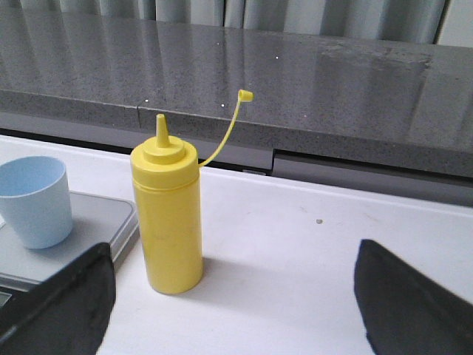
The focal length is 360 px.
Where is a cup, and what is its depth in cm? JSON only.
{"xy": [35, 199], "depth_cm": 34.8}
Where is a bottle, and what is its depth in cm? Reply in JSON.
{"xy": [165, 162], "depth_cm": 31.8}
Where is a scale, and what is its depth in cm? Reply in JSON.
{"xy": [107, 220], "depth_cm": 44.1}
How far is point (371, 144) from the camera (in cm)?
51.8
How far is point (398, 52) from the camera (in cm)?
89.8
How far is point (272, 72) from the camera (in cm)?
74.4
